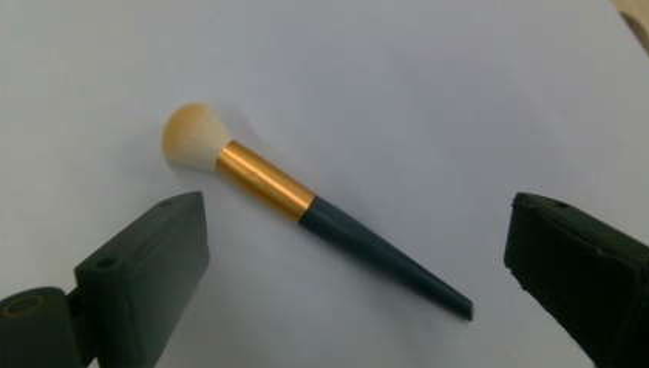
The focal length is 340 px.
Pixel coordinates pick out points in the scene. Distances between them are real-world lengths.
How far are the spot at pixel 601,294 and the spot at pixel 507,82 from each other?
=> 6.3 inches
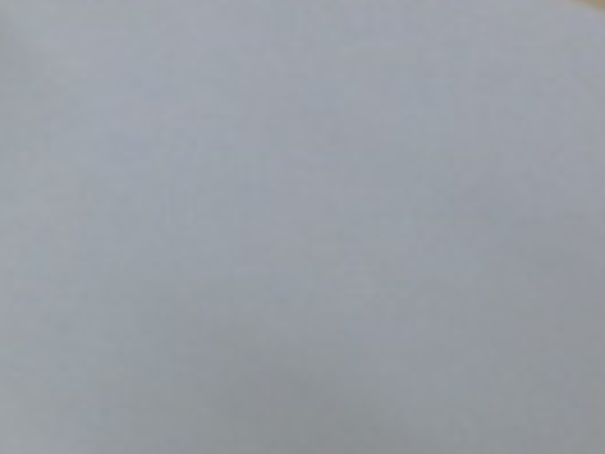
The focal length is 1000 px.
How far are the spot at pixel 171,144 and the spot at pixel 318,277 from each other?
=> 2.3 inches
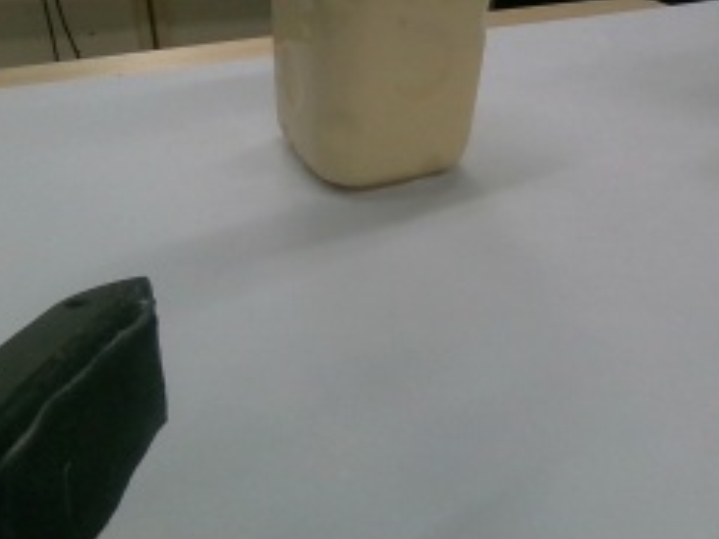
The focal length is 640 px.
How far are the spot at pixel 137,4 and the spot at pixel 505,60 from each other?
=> 46.1 inches
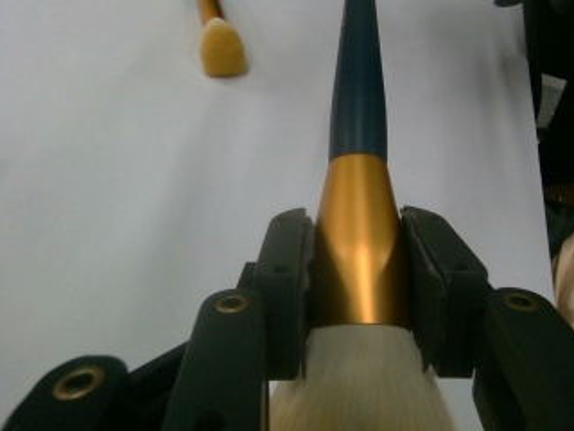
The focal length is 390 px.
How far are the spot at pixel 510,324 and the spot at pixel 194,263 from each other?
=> 6.0 inches
